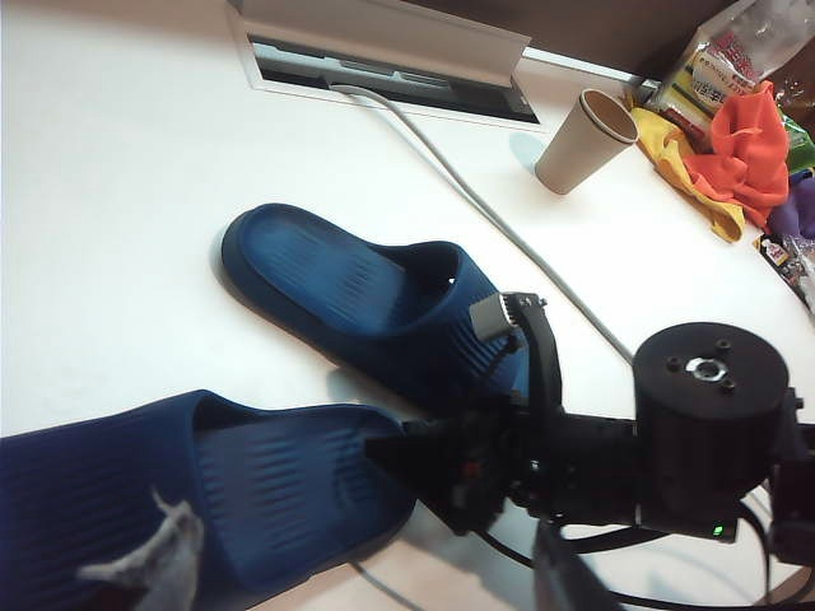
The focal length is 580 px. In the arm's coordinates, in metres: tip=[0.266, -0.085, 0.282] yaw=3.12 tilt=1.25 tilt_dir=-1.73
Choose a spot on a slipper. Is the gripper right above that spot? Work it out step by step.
Slipper: pixel (383, 308)
Spot straight below the gripper: below the image
Gap right in the image ≈ 0.074 m
Gap up in the image ≈ 0.251 m
Image right, in the arm's axes = (cos(yaw), sin(yaw)) = (cos(3.12), sin(3.12)) = (-1.000, 0.022)
Image up, in the arm's axes = (-sin(yaw), cos(yaw)) = (-0.022, -1.000)
Move = gap right * image right + gap up * image up = 0.074 * (-1.000, 0.022) + 0.251 * (-0.022, -1.000) = (-0.080, -0.249) m
Goal = tip + move = (0.266, -0.085) + (-0.080, -0.249) = (0.186, -0.334) m
Length of the move = sqrt((-0.080)^2 + (-0.249)^2) = 0.262 m
Lined up (within 0.02 m)? 0.262 >= 0.02, so no
